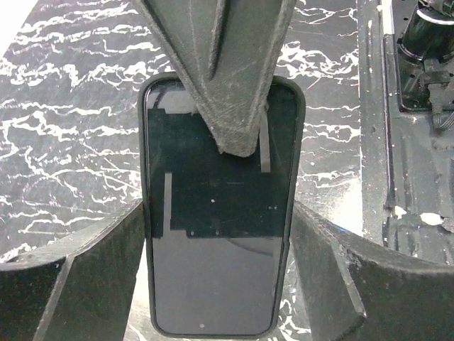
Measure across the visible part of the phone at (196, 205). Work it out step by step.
True span ≈ 7.2 cm
Endpoints: (144, 203), (291, 209)
Span in pixels = √((291 - 144)² + (209 - 203)²) = 147 px
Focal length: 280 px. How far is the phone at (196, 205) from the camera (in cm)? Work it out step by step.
Depth = focal length × true span / span in pixels = 280 × 7.2 / 147 = 13.7 cm
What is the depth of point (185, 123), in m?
0.124
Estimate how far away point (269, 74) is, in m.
0.101
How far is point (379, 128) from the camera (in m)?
0.332
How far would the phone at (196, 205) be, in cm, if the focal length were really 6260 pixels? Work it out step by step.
Depth = focal length × true span / span in pixels = 6260 × 7.2 / 147 = 306.6 cm
